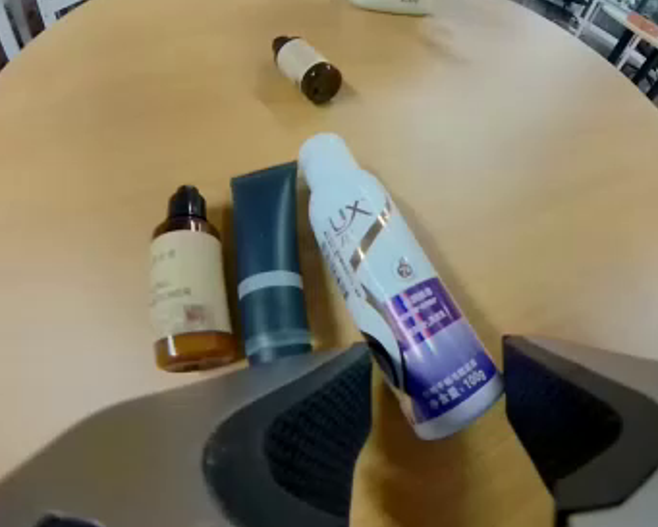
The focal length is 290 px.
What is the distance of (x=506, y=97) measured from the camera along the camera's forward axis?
220 millimetres

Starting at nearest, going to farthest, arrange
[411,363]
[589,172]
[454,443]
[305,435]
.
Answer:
[305,435] → [411,363] → [454,443] → [589,172]

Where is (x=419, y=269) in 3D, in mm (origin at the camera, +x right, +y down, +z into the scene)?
(33, 3, 105)

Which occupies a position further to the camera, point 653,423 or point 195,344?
point 195,344

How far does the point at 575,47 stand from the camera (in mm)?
316

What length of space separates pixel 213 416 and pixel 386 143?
0.596 feet

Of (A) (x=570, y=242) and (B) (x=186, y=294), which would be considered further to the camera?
(A) (x=570, y=242)

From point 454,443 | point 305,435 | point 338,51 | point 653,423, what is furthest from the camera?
point 338,51

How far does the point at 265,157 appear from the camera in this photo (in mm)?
184

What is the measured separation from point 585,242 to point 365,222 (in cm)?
16.6

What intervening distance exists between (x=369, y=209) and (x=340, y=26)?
0.29 meters

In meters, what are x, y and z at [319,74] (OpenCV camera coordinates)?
(-0.015, -0.135, 0.188)

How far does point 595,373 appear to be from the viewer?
0.173ft

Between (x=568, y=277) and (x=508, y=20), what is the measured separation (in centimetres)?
52.2

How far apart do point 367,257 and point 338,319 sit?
46 millimetres

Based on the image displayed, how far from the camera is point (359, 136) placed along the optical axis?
0.19 meters

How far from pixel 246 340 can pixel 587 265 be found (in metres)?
0.20

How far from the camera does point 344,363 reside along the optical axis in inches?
3.52

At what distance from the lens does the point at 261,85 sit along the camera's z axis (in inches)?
8.50

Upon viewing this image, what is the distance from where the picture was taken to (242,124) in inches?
7.75

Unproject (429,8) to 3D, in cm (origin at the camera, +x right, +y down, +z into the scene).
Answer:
(12.2, -36.8, 30.2)

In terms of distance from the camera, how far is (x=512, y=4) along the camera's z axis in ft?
1.30

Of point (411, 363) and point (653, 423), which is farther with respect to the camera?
point (411, 363)
